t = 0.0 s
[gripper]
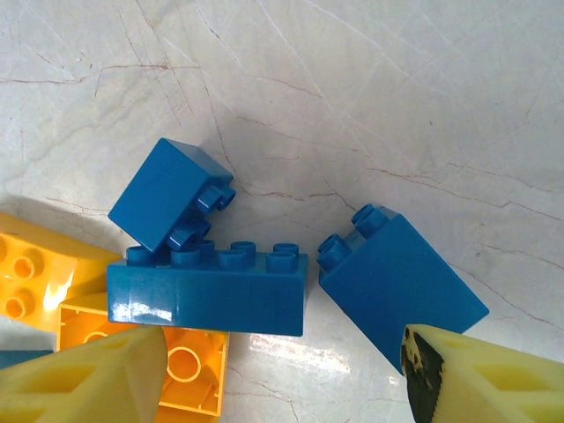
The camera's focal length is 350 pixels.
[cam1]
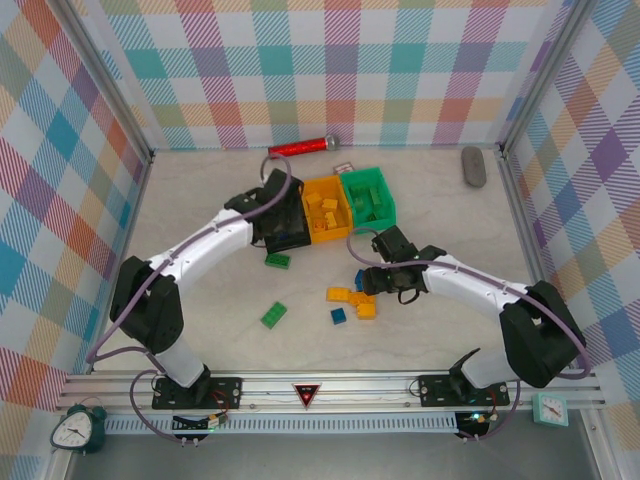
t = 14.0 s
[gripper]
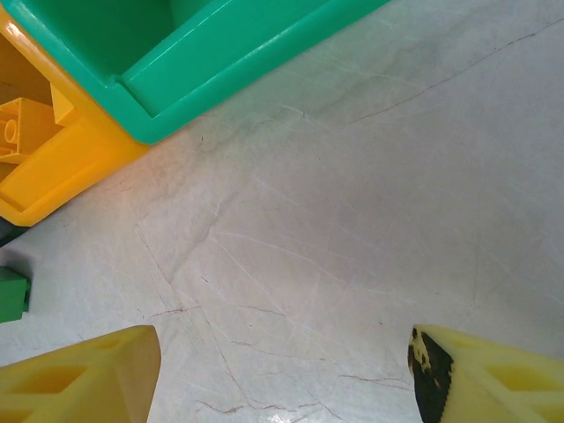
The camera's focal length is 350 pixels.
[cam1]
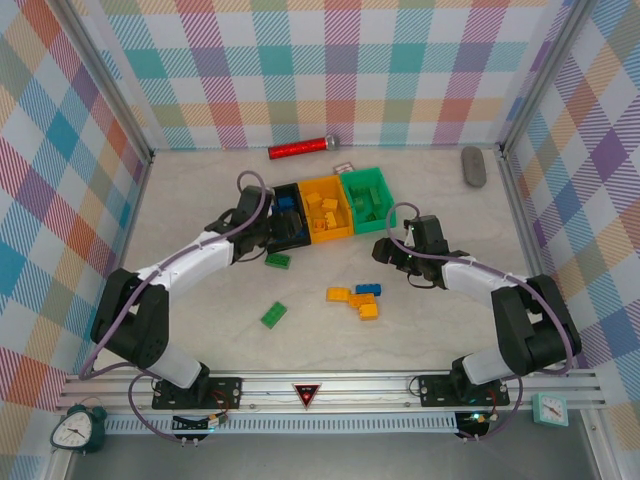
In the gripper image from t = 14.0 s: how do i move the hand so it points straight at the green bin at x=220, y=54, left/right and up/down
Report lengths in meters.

0.022 m left and 0.069 m up.

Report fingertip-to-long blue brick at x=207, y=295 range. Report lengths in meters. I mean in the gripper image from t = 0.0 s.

0.029 m.

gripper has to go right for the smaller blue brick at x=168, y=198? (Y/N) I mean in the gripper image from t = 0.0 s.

N.

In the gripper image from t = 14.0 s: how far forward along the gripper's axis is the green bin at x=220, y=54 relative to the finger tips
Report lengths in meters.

0.066 m.

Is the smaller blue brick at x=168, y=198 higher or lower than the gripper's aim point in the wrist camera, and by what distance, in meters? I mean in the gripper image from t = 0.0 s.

0.029 m up.

